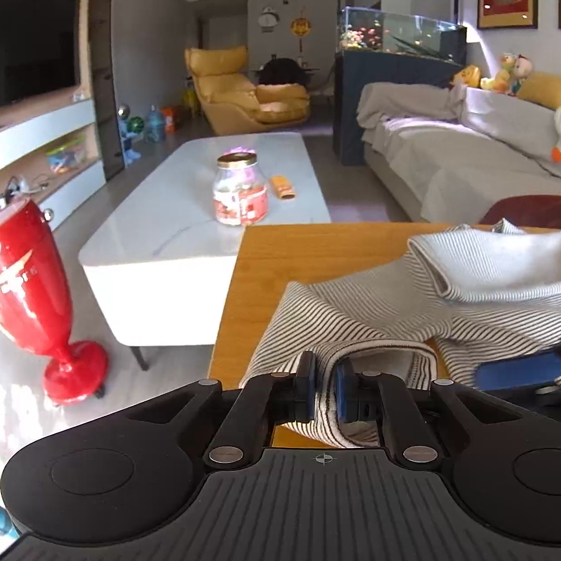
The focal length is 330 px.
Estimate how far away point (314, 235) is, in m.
0.427
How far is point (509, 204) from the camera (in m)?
0.741
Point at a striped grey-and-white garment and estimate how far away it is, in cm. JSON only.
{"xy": [503, 293], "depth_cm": 27.8}
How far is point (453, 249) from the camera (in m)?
0.314
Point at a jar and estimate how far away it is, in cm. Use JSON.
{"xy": [239, 184], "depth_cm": 65.1}
